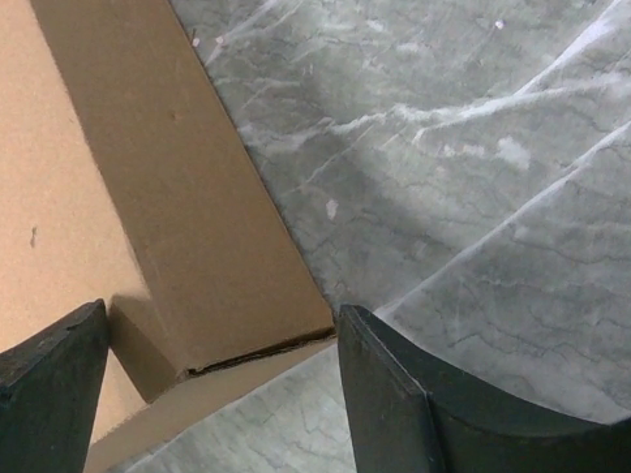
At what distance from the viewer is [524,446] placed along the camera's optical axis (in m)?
0.052

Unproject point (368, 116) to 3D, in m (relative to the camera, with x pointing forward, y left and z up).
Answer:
(0.162, -0.014, 0.034)

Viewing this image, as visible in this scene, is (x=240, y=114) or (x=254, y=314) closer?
(x=254, y=314)

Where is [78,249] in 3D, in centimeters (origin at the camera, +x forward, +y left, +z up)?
(14.8, 6.5, -0.4)

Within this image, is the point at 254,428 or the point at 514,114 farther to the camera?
the point at 254,428

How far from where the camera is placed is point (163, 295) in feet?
0.430

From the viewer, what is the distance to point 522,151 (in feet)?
0.454

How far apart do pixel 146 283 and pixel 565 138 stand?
0.329 feet

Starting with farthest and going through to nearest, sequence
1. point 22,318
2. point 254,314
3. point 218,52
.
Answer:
1. point 218,52
2. point 22,318
3. point 254,314

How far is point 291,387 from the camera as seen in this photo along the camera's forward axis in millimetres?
191

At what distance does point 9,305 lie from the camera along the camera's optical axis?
179 mm

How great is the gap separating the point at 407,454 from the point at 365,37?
0.115 m

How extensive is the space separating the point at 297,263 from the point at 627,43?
9.7cm

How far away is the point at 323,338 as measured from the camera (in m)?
0.167

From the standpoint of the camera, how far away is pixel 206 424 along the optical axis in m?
0.221

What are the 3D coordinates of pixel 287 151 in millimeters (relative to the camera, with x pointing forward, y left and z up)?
(182, 10, 27)

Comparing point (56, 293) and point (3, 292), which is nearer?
point (56, 293)

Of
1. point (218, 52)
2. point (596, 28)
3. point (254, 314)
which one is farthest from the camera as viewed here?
point (218, 52)

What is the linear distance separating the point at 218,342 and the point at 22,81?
0.098 m

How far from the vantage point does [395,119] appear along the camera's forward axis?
0.157 meters

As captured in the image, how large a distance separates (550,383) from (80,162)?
0.129 m

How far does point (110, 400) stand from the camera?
0.144 m

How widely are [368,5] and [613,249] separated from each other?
8.8 cm
